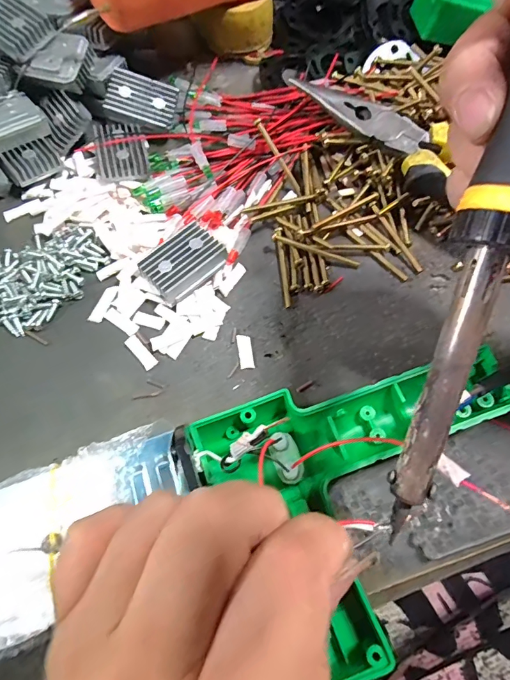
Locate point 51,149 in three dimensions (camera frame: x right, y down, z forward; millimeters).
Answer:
(-137, -128, 277)

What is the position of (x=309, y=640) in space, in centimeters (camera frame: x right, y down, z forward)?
(1.3, 7.0, 9.7)

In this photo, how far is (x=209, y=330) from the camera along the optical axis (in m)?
0.238

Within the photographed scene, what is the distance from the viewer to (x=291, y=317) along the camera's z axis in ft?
0.804

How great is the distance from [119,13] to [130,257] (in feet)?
0.523

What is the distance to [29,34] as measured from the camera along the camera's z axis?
26.0 centimetres

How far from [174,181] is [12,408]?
0.533ft

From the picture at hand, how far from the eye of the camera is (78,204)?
0.261 m

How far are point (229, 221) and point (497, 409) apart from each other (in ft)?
0.606

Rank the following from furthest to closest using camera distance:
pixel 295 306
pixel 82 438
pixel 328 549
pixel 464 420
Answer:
pixel 295 306 > pixel 82 438 > pixel 464 420 > pixel 328 549

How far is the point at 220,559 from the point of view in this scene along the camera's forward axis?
3.91 inches

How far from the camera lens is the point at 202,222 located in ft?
0.861

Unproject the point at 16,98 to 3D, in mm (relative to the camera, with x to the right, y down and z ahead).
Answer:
(-158, -160, 273)

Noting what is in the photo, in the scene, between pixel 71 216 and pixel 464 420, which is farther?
pixel 71 216

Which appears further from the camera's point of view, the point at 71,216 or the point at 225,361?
the point at 71,216

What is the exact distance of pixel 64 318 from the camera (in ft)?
0.787

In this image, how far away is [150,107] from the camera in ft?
0.927

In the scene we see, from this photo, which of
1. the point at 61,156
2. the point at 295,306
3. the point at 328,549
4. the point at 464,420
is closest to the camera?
the point at 328,549

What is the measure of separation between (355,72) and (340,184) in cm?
8.3

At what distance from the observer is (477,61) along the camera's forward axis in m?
0.122

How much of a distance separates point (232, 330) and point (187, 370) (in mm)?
34

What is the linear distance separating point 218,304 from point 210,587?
0.548 ft

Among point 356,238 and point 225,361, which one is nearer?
point 225,361
